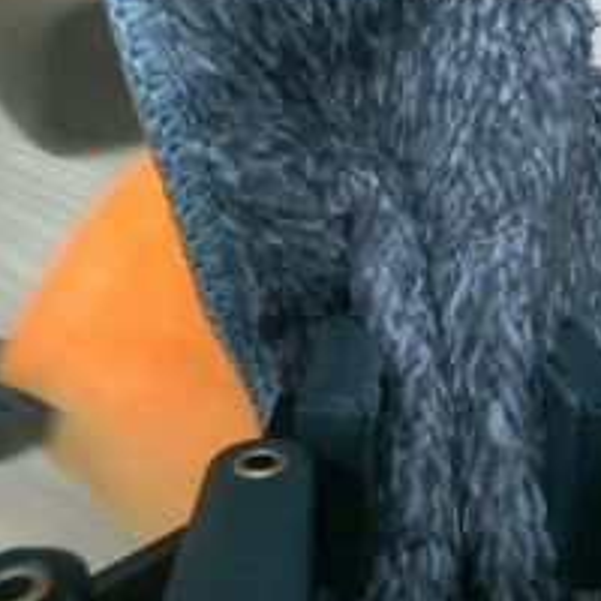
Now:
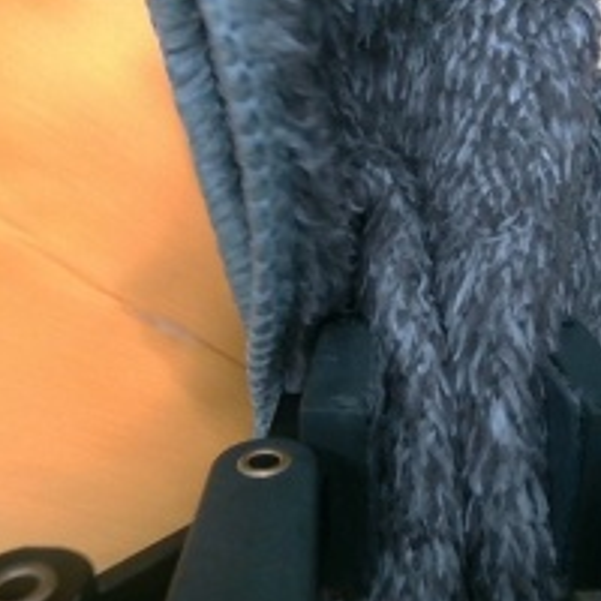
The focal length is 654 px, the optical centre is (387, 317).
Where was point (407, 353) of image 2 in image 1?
moved
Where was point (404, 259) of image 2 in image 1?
moved
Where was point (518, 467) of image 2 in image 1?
moved
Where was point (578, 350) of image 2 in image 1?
on the gripper
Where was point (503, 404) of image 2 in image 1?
moved
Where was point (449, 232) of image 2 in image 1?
moved
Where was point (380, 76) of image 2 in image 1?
moved
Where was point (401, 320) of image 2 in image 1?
moved
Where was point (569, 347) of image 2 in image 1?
on the gripper
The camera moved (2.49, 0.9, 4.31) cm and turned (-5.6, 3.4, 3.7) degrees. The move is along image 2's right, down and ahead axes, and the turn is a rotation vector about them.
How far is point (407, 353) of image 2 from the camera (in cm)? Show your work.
Same point in image 1: it moved, so can't triangulate
Depth ≈ 9.0 cm
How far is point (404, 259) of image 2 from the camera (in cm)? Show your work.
Same point in image 1: it moved, so can't triangulate
Depth ≈ 9.5 cm
